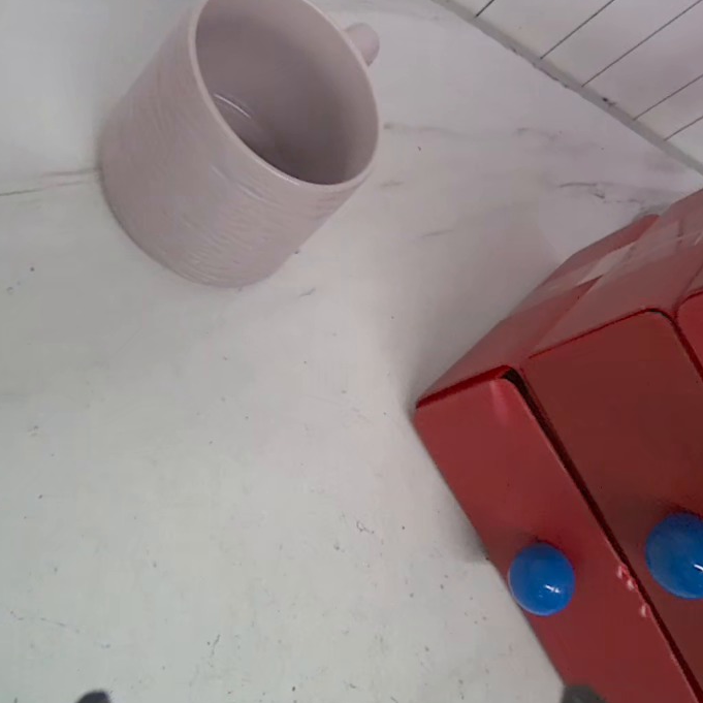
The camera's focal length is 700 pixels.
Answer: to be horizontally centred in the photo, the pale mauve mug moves right.
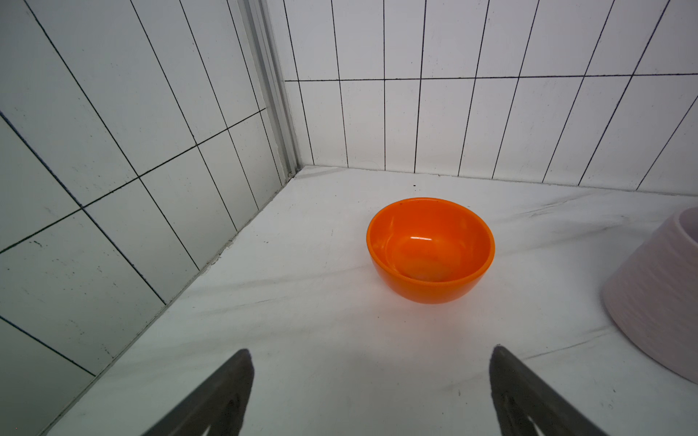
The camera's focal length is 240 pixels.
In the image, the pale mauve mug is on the right.
